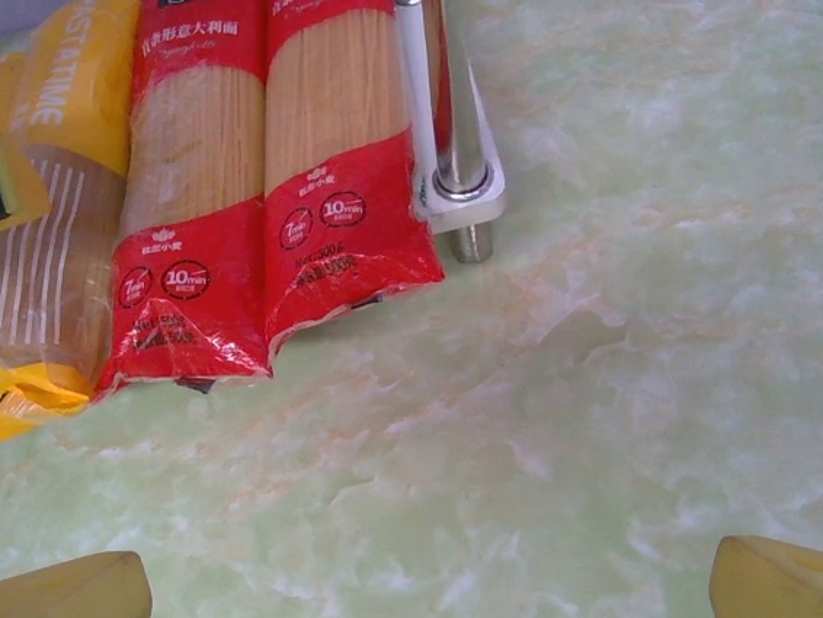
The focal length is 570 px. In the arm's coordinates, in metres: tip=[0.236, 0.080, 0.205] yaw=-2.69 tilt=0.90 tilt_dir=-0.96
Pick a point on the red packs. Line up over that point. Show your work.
Red packs: at (197, 220)
Spot straight below the gripper: (507, 603)
Gap right in the picture: about -0.127 m
Gap up in the picture: about 0.167 m
Picture right, in the arm's axes = (cos(yaw), sin(yaw)) = (cos(-2.69), sin(-2.69)) = (-0.900, -0.436)
Picture up, in the arm's axes = (-sin(yaw), cos(yaw)) = (0.436, -0.900)
Move = gap right * picture right + gap up * picture up = -0.127 * (-0.900, -0.436) + 0.167 * (0.436, -0.900) = (0.187, -0.095) m
New position = tip + move = (0.236, 0.080) + (0.187, -0.095) = (0.423, -0.015) m
Length of the move = sqrt(0.187^2 + (-0.095)^2) = 0.210 m
Lined up before moving (within 0.02 m)? 0.210 >= 0.02, so no
